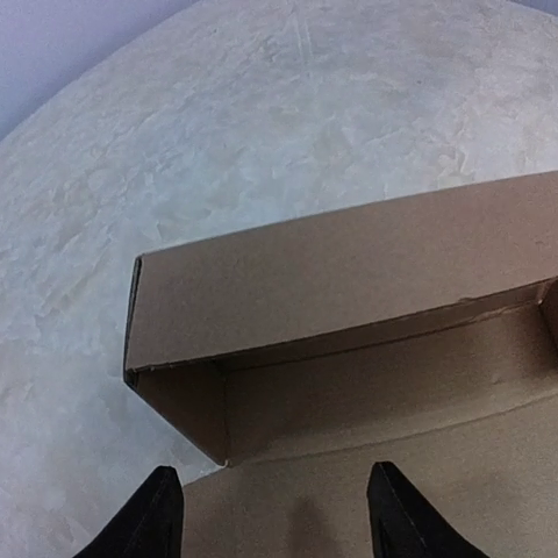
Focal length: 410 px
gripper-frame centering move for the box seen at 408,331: 7 cm to the right, 2 cm down.
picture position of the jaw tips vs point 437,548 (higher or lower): Higher.
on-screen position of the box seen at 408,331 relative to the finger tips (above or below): Above.
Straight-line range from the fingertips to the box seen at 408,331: 13 cm.
